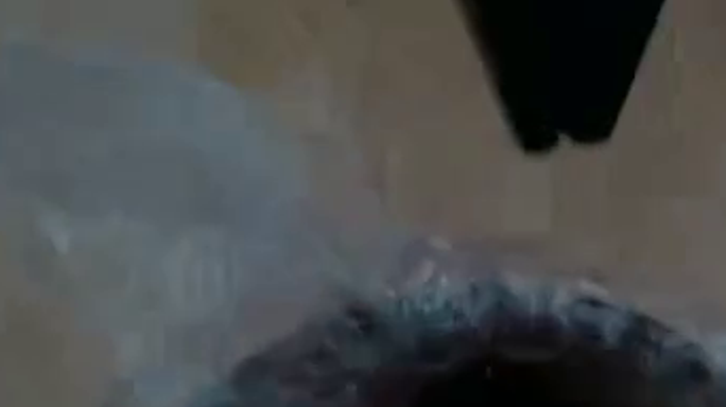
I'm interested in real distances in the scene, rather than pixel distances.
Question: Distance, the spot at pixel (232, 92) to the spot at pixel (676, 58)?
Answer: I'd say 10.6 centimetres.

Question: Please report the distance between the lens and the spot at pixel (206, 3).
Answer: The camera is 16.6 centimetres from the spot at pixel (206, 3).

Question: If I'm looking through this camera, how far away is the spot at pixel (431, 87)?
Answer: Maybe 16.4 centimetres.

Question: Find the depth of the spot at pixel (676, 58).
Answer: It's roughly 16.4 centimetres from the lens.

Question: I need to know: is the spot at pixel (151, 7) over 9 centimetres from the camera? Return a boolean.
Answer: True

Question: What's the distance between the spot at pixel (431, 87) and the spot at pixel (60, 210)?
Answer: Best guess: 9.1 centimetres.

